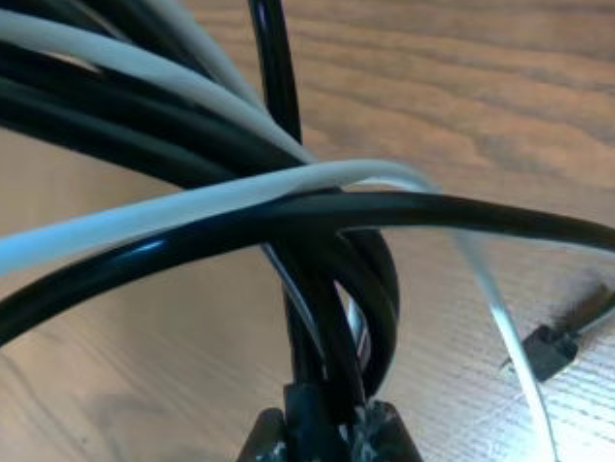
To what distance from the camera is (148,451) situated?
417 mm

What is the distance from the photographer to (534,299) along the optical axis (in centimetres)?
24.2

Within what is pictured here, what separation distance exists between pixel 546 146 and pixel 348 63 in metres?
0.111

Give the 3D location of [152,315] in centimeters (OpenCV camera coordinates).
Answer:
(-10.3, 5.6, 41.8)

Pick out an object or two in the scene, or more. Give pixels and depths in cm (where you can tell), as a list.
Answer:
- loose black plug (550, 344): 23.5 cm
- white cable (66, 237)

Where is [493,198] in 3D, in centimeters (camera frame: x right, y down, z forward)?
(7.5, -1.3, 25.4)

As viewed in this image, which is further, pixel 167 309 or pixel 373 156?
pixel 167 309

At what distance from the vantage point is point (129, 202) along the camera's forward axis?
439 millimetres

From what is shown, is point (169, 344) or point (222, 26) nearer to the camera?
point (222, 26)

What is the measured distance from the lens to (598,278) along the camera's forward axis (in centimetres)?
22.6

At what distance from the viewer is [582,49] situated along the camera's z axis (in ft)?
0.762

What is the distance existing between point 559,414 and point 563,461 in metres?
0.017

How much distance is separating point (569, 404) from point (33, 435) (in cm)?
46.4

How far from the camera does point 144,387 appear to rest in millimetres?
422

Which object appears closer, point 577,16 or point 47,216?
point 577,16

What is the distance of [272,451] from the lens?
0.083m

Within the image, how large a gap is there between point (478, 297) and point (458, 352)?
2.5 centimetres

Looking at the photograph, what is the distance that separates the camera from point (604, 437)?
22.3 centimetres
